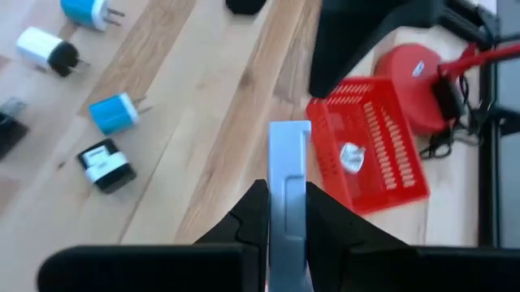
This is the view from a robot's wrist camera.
For my lab report, what is the width of the white charger at x=42, y=48 (inches)? Format: JSON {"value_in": 1.2}
What is the Euclidean distance between the red basket at x=358, y=118 and the white charger at x=42, y=48 (inches)? Format: JSON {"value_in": 14.2}
